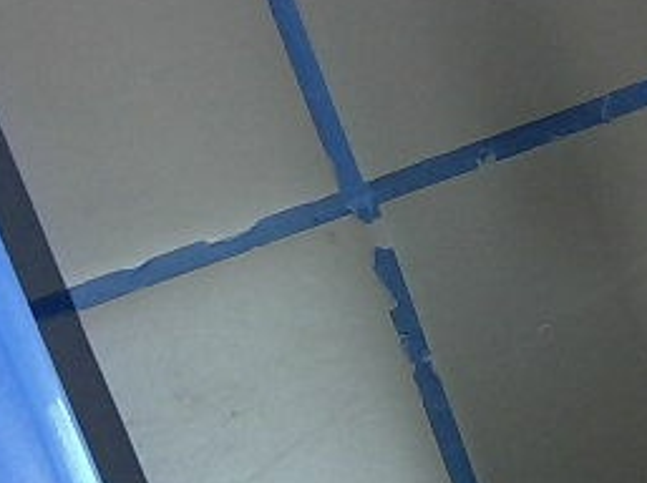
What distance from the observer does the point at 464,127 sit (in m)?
0.46

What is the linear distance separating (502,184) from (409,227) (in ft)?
0.13

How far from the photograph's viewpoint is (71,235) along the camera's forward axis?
0.47 m

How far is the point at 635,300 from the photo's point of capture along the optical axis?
461 mm

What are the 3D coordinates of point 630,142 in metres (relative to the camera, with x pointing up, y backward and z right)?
(0.040, -0.460, 0.122)

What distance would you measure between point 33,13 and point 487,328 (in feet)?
0.70

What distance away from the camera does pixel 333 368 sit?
1.539 ft

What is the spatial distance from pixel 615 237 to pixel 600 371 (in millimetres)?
54

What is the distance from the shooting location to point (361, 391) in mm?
469

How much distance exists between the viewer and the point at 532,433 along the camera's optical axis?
18.31 inches

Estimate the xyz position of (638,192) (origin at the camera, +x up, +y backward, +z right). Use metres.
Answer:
(0.020, -0.460, 0.126)

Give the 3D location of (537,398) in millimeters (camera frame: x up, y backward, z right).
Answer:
(-64, -465, 87)

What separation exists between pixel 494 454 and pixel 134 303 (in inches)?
6.16

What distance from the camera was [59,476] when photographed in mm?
473

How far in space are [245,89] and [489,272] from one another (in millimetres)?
120

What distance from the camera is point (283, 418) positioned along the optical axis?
0.47 m

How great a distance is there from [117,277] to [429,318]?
12.5 centimetres

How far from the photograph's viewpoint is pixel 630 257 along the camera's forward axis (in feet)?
1.51
